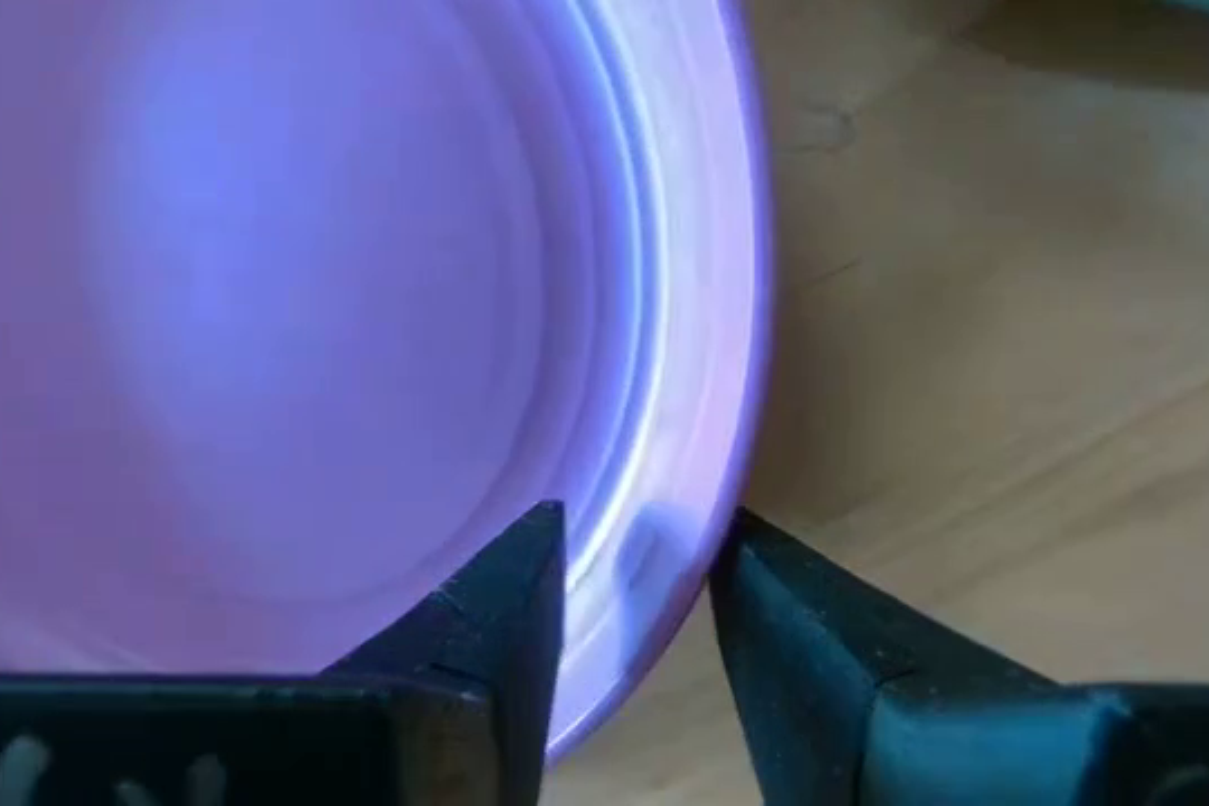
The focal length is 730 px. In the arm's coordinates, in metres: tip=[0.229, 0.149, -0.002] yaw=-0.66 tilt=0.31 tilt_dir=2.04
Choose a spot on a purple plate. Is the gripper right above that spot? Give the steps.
Purple plate: pixel (314, 278)
Where the gripper would land: (647, 535)
Error right in the image ~ -0.058 m
Error up in the image ~ 0.037 m
Image right, in the arm's axes = (cos(yaw), sin(yaw)) = (cos(-0.66), sin(-0.66)) = (0.790, -0.613)
Image up, in the arm's axes = (-sin(yaw), cos(yaw)) = (0.613, 0.790)
Move = error right * image right + error up * image up = -0.058 * (0.790, -0.613) + 0.037 * (0.613, 0.790) = (-0.023, 0.065) m
New position = tip + move = (0.229, 0.149) + (-0.023, 0.065) = (0.206, 0.214) m
Length of the move = sqrt((-0.023)**2 + 0.065**2) = 0.069 m
Lined up (within 0.02 m)? 0.069 >= 0.02, so no
